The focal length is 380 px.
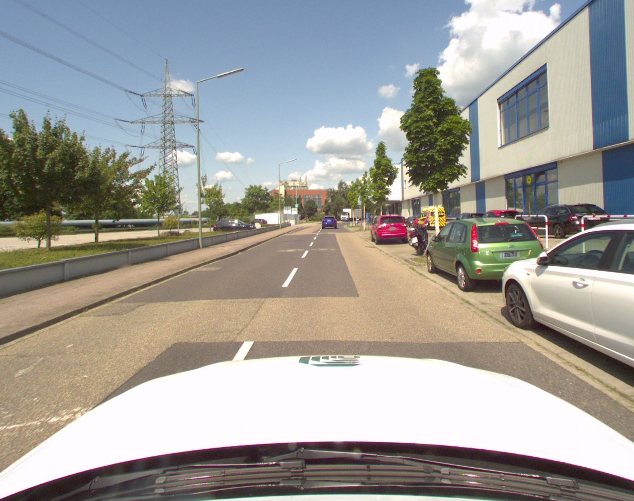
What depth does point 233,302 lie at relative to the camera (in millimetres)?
7126

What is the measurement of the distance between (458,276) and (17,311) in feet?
27.2

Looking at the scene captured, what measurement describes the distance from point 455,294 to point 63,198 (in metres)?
10.9

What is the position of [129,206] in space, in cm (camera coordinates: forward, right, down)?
(1719, -857, -203)

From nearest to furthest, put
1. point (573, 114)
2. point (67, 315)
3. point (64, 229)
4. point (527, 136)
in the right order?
point (67, 315)
point (64, 229)
point (573, 114)
point (527, 136)

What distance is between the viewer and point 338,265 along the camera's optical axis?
12.4 m

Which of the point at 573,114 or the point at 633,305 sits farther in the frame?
the point at 573,114

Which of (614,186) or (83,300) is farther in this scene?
(614,186)

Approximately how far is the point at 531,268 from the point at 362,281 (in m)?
4.62

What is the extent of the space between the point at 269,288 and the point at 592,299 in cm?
612

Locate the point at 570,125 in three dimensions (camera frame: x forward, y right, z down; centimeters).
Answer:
(1741, 1227, -597)

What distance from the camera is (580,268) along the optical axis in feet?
12.9

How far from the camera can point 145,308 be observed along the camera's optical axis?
22.7ft

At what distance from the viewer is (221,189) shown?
89.2 ft

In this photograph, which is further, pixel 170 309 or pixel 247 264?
pixel 247 264

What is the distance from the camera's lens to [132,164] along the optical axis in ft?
55.1

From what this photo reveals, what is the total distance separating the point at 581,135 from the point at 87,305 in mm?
20026

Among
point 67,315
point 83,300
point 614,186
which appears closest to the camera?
point 67,315

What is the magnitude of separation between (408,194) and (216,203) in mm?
38398

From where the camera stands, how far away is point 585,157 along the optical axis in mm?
17083

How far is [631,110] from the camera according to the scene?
13.7m

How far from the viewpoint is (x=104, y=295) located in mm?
7979

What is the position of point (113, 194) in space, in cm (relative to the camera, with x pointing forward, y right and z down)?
(1750, -943, -258)
